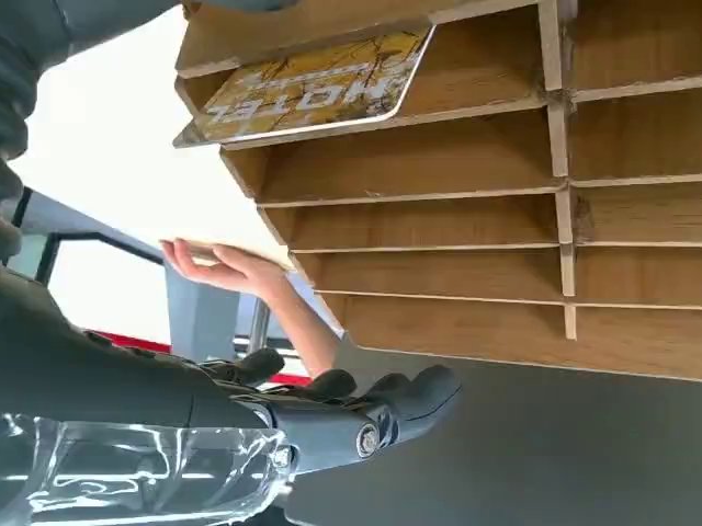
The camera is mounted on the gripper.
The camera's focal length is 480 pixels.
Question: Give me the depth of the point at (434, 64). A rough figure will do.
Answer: 5 in.

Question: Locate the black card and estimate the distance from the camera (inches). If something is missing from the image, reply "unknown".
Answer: unknown

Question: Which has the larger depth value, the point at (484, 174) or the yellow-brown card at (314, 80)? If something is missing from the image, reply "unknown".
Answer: The point at (484, 174).

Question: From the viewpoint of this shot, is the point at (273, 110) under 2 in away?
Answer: No.

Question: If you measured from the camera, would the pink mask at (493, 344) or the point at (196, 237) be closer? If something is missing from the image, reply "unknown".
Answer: unknown

